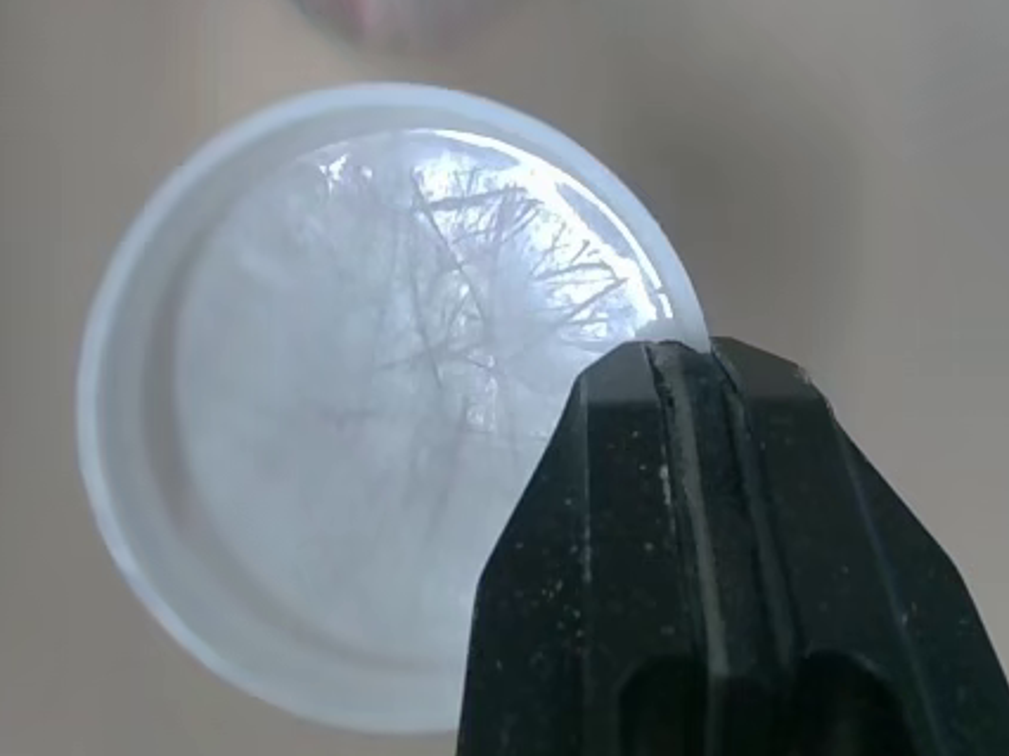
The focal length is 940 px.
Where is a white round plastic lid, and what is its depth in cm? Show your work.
Location: (349, 316)
Opposite edges: (183, 643), (529, 119)
Size in the image = √((529 - 183)² + (643 - 119)²) = 628 px
Actual size ≈ 6.9 cm
Distance = focal length × actual size / size in the image = 940 × 6.9 / 628 = 10.3 cm
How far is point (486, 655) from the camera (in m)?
0.058
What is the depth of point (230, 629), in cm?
10.2
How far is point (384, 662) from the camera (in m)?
0.105
